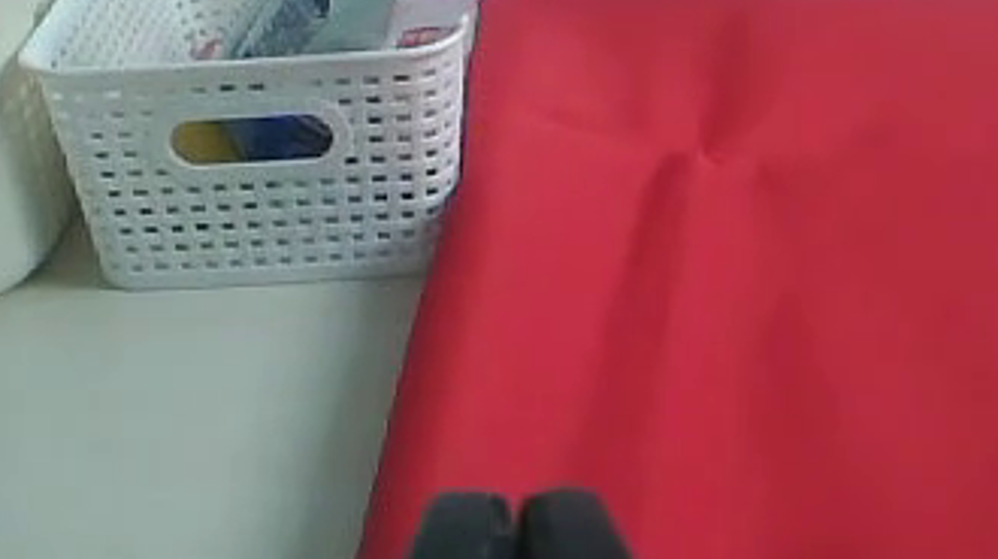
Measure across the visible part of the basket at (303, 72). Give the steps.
Real size ≈ 13.5 cm
Edges: (45, 86), (464, 64)
Size in pixels = √((464 − 45)² + (86 − 64)²) = 420 px
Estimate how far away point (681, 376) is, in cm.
44.5
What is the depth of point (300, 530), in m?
0.415
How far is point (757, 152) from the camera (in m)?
0.563
